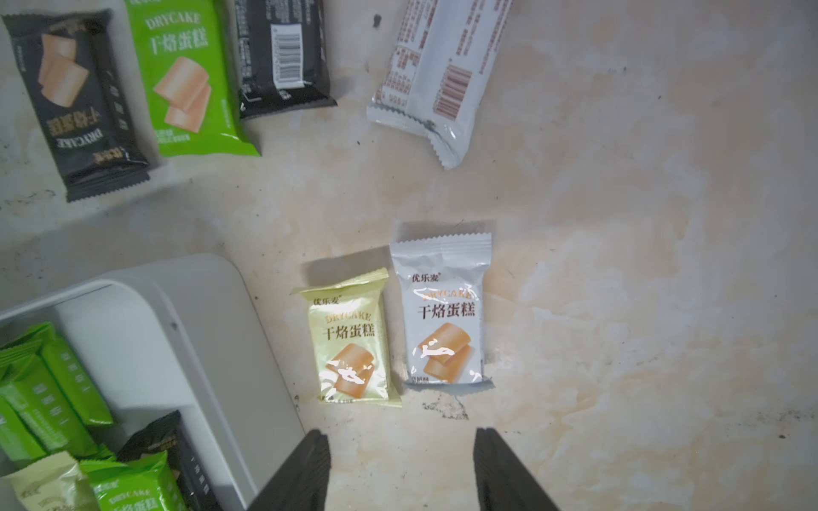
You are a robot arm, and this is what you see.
I need to center on the white packet at pixel x=438, y=75. Shift left or right?
(A) right
(B) left
A
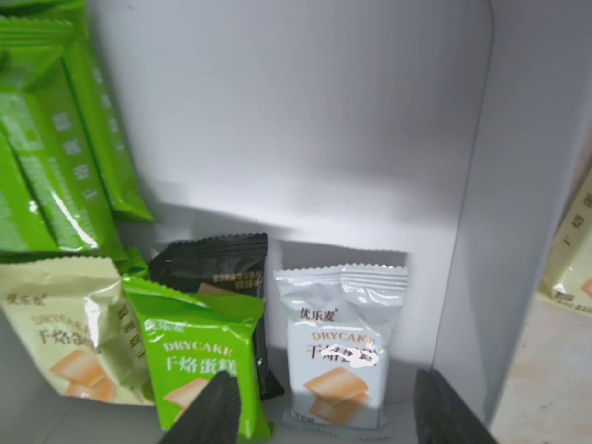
I need to center on the black packet at pixel x=213, y=260. Shift left or right?
(A) right
(B) left
B
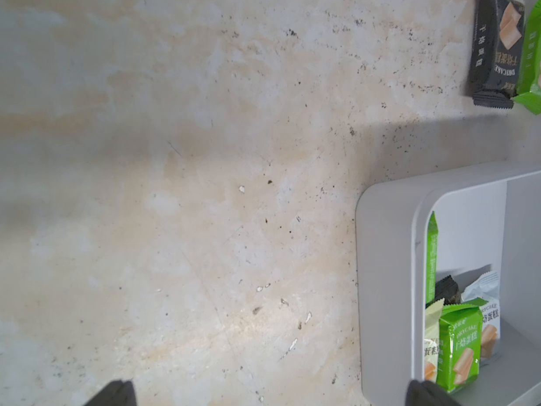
I need to center on the dark packet at pixel x=446, y=287. Shift left or right?
(A) left
(B) right
B
